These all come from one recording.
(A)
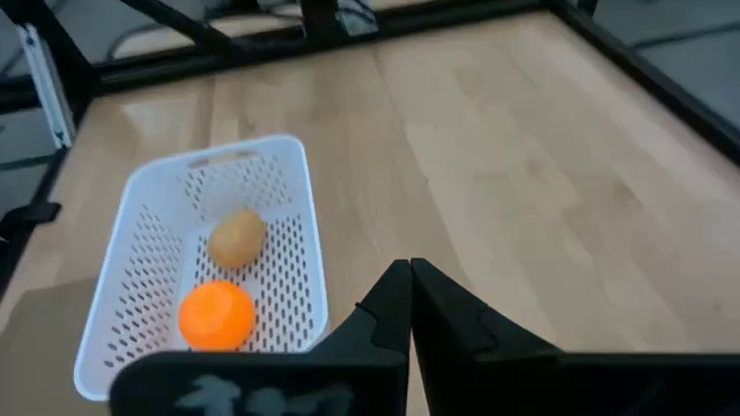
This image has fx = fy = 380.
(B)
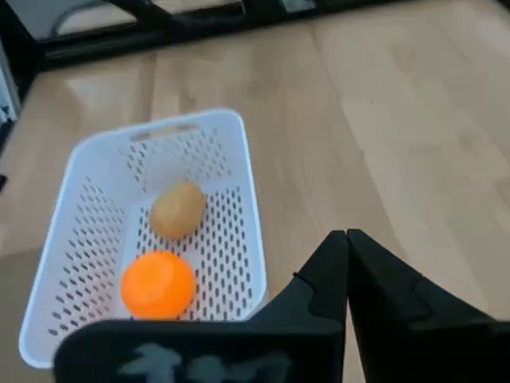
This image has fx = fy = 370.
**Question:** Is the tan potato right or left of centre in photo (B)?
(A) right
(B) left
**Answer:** (B) left

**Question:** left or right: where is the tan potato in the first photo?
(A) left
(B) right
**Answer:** (A) left

